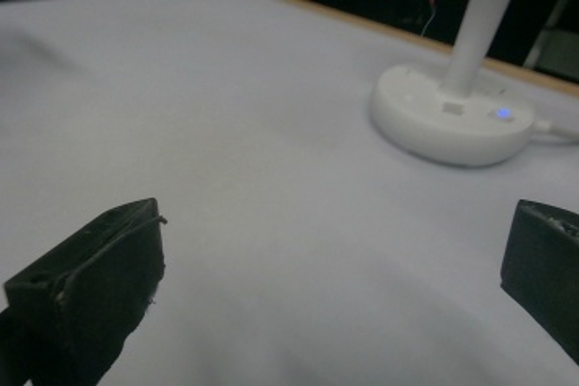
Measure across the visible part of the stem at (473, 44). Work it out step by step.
True size ≈ 2.1 cm
Edge pixels: (455, 39), (486, 49)
Size in the image = sqrt((486 - 455)^2 + (49 - 39)^2) = 33 px
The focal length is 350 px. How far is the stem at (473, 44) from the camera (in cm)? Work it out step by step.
Distance from the camera = focal length * true size / size in the image = 350 * 2.1 / 33 = 22.3 cm
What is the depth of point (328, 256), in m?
0.18
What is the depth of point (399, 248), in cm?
18.7
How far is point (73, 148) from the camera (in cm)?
23.0
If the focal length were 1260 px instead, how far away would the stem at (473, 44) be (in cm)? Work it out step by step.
Distance from the camera = focal length * true size / size in the image = 1260 * 2.1 / 33 = 80.2 cm
